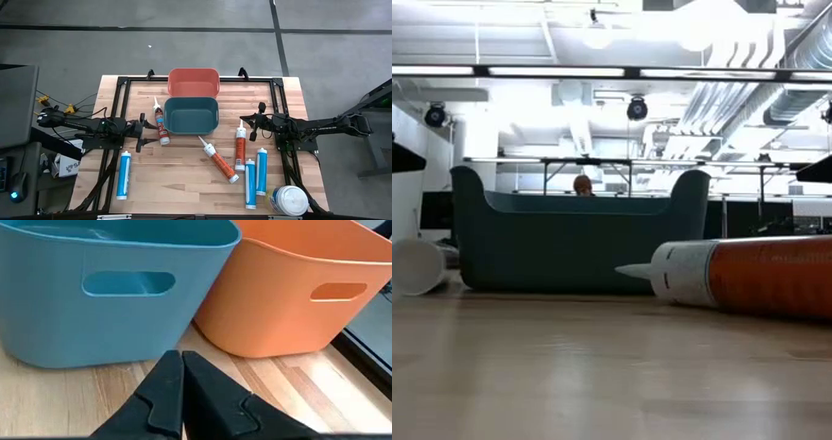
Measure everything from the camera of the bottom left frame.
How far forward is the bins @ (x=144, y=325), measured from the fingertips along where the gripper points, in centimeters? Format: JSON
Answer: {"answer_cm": 13.2}
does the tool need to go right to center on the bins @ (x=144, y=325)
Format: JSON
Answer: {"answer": false}
